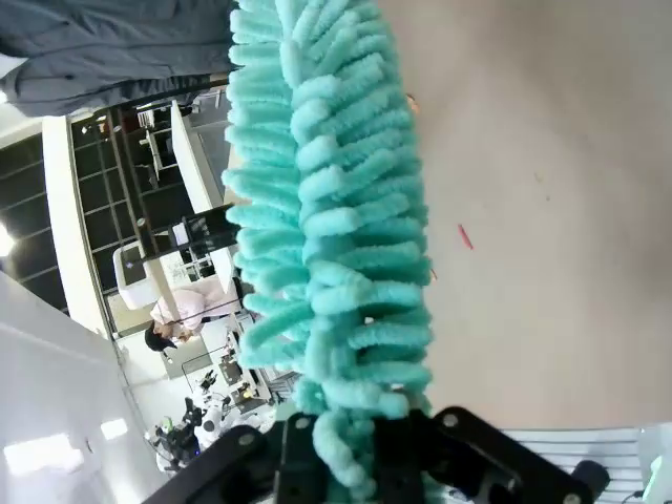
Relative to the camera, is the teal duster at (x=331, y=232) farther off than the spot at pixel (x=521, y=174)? Nope.
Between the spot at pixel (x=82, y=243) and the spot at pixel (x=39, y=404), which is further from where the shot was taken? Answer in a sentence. The more distant is the spot at pixel (x=82, y=243).
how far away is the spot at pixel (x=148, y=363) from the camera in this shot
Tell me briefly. 5.20m from the camera.
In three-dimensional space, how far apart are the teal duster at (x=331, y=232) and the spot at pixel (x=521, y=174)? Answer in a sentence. I get 0.31m.
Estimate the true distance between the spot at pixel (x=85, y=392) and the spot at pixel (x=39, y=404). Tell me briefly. Approximately 1.20m.
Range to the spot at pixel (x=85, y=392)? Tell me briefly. 3.32m.
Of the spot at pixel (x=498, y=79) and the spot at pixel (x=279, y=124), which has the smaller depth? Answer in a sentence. That would be the spot at pixel (x=279, y=124).
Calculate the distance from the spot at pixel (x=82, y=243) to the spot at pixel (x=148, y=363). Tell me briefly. About 2.13m, straight-line.
